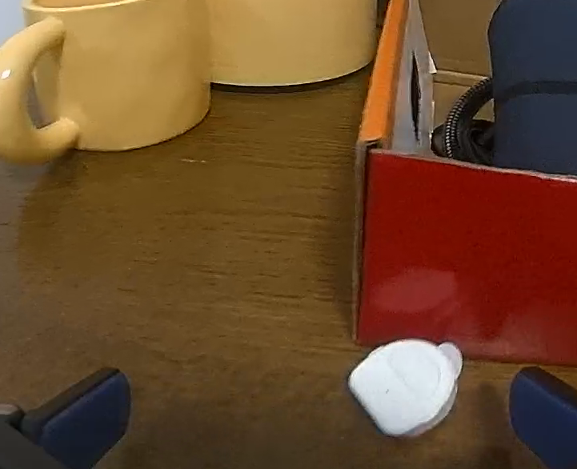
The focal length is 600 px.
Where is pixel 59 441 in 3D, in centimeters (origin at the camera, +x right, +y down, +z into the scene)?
(-4.4, 3.9, 10.3)

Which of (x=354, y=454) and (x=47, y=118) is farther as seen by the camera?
(x=47, y=118)

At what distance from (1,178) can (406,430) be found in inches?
9.02

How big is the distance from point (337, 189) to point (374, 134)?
0.373ft

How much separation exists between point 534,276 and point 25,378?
0.16m

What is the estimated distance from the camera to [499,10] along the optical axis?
23.6cm

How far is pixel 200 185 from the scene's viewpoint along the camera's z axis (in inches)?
10.45

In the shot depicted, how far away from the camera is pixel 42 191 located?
10.41 inches

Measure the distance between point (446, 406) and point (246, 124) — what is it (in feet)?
0.65

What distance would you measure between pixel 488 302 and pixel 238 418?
0.08 m

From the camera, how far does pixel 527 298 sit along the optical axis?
15.6 centimetres

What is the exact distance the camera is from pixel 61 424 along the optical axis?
10.5cm

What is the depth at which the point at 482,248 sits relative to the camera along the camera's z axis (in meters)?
0.15

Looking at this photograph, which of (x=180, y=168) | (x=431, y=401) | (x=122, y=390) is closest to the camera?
(x=122, y=390)

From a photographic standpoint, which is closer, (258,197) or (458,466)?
(458,466)

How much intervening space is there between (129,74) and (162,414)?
16.8 centimetres

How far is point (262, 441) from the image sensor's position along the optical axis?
15.9 cm

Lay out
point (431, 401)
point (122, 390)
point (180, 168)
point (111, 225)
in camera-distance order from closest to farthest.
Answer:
point (122, 390), point (431, 401), point (111, 225), point (180, 168)

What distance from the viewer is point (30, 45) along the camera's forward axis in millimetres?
233

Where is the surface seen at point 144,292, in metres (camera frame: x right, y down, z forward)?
(-0.052, 0.021, 0.209)

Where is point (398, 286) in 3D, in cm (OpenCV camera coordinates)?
(3.0, 1.4, 16.4)

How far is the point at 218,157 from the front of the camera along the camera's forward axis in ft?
0.93

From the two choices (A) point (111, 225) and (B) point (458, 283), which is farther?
(A) point (111, 225)
